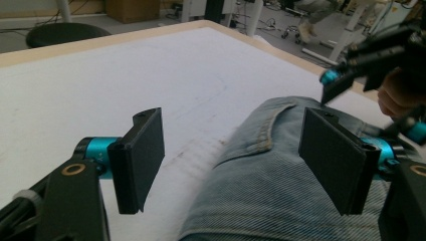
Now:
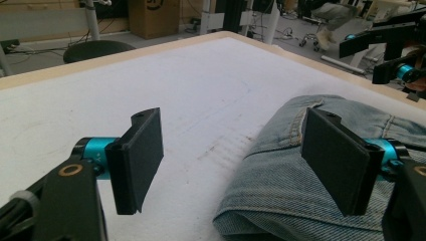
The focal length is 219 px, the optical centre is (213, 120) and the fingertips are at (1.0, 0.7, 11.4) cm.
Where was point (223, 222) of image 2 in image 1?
out of view
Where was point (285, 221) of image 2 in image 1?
out of view
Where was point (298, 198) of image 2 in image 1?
[266, 215]
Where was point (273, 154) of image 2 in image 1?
[240, 161]
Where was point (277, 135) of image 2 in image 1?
[246, 139]
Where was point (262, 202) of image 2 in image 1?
[225, 222]
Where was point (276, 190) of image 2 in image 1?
[242, 206]
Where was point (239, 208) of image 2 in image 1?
[201, 231]
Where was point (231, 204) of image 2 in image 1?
[193, 226]
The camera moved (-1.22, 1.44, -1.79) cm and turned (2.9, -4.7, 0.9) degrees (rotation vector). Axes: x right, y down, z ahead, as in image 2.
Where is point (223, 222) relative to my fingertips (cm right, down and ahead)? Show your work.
In image 1: out of view, so can't triangulate
Depth by eye ≈ 14.9 cm
Right of the camera = (x - centre x) * depth / focal length = (223 - 213) * 14.9 / 219 = 0.7 cm
Down from the camera = (y - centre y) * depth / focal length = (222 - 120) * 14.9 / 219 = 6.9 cm
Offset = (right, down, depth) - fingertips = (0.7, 6.9, 14.9) - (1.0, 0.7, 11.4) = (-0.3, 6.2, 3.5) cm
Between the fingers? no
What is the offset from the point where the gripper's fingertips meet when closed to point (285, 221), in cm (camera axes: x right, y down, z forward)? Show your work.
In image 1: out of view, so can't triangulate
Depth by eye ≈ 12.2 cm
Right of the camera = (x - centre x) * depth / focal length = (285 - 213) * 12.2 / 219 = 4.0 cm
Down from the camera = (y - centre y) * depth / focal length = (221 - 120) * 12.2 / 219 = 5.6 cm
Offset = (right, down, depth) - fingertips = (4.0, 5.6, 12.2) - (1.0, 0.7, 11.4) = (3.0, 4.9, 0.8) cm
Between the fingers? no
